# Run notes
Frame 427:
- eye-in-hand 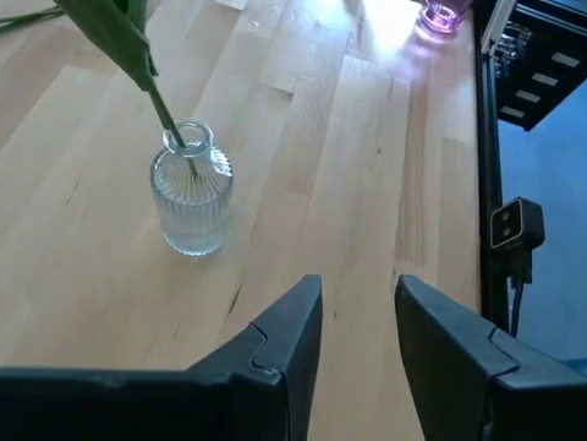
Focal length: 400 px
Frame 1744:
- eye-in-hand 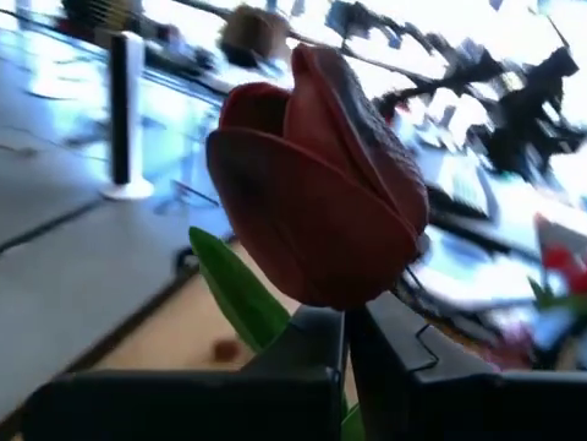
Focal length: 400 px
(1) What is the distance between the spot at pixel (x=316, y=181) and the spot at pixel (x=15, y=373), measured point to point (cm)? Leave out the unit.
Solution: 173.5
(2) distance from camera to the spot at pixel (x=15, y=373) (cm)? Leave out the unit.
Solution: 141.1
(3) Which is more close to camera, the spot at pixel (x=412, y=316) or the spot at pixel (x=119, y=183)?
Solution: spot at pixel (x=412, y=316)
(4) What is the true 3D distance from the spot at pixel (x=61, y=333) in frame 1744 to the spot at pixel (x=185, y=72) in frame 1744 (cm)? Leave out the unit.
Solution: 141.1
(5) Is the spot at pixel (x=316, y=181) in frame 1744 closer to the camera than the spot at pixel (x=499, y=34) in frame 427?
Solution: Yep
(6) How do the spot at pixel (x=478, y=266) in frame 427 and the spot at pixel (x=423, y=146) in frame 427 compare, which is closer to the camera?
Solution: spot at pixel (x=478, y=266) in frame 427
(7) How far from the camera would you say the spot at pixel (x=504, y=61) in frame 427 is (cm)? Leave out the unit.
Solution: 66.9
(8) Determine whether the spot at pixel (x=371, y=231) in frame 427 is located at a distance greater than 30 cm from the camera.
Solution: Yep
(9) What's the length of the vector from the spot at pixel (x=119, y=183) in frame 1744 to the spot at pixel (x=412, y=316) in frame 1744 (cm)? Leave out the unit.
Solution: 258.5
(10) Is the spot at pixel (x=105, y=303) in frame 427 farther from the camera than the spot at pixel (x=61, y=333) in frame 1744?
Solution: Nope
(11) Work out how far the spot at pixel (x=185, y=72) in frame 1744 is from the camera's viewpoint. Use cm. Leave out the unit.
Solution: 216.3
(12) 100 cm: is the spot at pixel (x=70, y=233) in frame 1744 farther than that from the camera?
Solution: Yep
